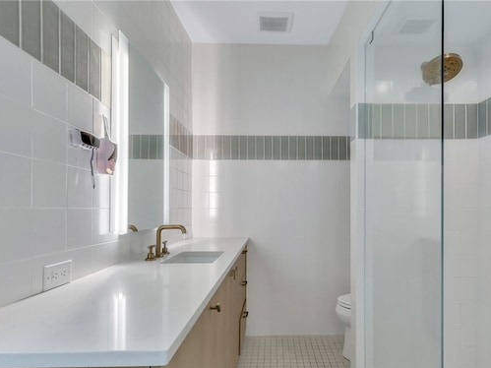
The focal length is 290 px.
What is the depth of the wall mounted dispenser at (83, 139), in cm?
114.4
